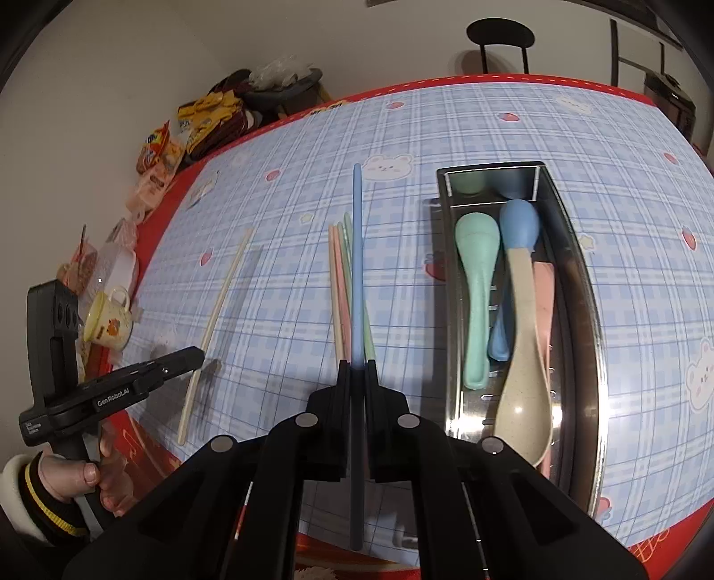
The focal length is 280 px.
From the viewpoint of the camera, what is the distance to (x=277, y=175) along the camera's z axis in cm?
37.8

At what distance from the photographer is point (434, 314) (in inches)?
7.79

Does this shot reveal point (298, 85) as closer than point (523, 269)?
No

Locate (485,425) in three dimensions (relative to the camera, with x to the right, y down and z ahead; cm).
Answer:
(8.4, 8.3, 14.9)

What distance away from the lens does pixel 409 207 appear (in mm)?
252

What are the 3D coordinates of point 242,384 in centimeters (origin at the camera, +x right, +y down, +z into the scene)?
(-10.6, 8.3, 23.6)

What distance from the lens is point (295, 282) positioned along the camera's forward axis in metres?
0.264

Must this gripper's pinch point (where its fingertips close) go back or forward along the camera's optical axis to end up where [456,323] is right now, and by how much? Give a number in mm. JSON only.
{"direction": "forward", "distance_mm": 19}

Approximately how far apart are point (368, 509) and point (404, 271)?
18.7 cm

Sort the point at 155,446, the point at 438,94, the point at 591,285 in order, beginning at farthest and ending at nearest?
1. the point at 438,94
2. the point at 155,446
3. the point at 591,285

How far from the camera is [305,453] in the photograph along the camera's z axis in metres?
0.070

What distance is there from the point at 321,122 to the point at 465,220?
14.12 inches

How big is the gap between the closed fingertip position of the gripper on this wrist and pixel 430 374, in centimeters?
7.4

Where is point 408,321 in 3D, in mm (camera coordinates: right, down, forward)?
(40, 19, 203)

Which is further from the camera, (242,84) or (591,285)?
(242,84)

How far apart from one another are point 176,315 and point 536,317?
1.360 ft

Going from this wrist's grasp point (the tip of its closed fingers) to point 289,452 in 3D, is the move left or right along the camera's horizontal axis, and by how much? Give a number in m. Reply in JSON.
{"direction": "left", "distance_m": 0.019}

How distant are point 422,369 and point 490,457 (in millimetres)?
123

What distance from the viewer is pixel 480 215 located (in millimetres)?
203

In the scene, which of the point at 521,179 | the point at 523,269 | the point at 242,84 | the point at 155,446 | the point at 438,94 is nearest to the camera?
the point at 523,269

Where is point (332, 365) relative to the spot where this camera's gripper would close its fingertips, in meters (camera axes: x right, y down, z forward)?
(-0.019, 0.017, 0.083)

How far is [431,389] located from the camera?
0.175m

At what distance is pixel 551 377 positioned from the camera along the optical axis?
0.471 ft

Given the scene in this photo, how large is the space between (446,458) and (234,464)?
0.059 m

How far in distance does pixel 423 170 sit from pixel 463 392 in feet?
0.737

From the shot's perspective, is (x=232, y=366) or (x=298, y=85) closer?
(x=232, y=366)

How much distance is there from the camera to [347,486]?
6.46 inches
